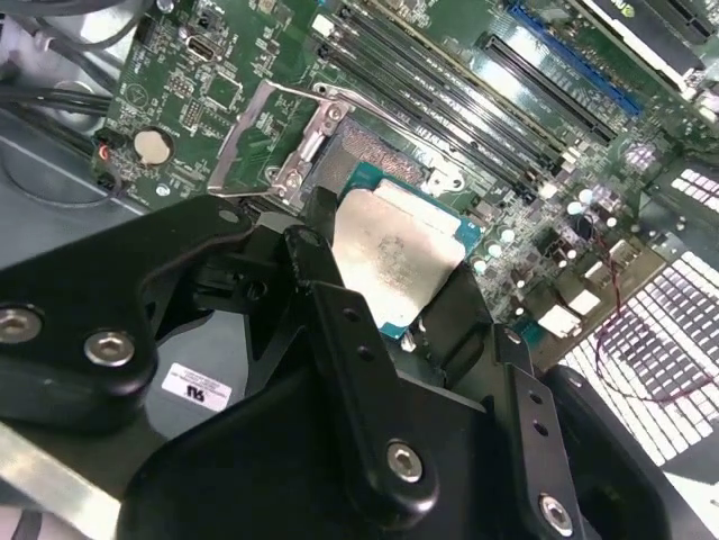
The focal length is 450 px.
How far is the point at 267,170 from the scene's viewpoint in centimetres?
26.5

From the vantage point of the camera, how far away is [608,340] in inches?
10.23

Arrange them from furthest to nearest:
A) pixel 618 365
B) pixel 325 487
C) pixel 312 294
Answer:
pixel 618 365, pixel 312 294, pixel 325 487

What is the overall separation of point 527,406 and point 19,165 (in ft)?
0.935

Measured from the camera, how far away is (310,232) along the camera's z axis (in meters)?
0.117

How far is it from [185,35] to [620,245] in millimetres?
270

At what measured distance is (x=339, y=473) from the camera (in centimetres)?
6.4

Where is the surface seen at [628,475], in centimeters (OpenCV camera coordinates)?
(5.5, 4.2, 8.9)

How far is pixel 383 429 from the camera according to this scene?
0.064 metres

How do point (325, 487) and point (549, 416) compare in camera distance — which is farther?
point (549, 416)

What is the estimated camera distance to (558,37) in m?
0.209

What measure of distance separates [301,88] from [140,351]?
21.1cm

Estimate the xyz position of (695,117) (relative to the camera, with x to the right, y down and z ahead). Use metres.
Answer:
(0.140, -0.062, 0.182)

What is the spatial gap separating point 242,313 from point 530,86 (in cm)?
20.9

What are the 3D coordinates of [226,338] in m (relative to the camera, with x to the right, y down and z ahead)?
(-0.071, 0.038, 0.239)

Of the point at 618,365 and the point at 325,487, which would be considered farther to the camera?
the point at 618,365

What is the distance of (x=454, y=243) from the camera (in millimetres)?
139

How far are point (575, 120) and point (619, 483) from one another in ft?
0.689

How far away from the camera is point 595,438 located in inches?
3.85

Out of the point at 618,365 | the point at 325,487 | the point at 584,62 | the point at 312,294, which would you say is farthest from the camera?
the point at 618,365

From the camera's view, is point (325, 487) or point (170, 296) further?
point (170, 296)

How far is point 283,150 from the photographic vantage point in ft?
0.853

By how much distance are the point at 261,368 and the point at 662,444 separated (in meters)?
0.201
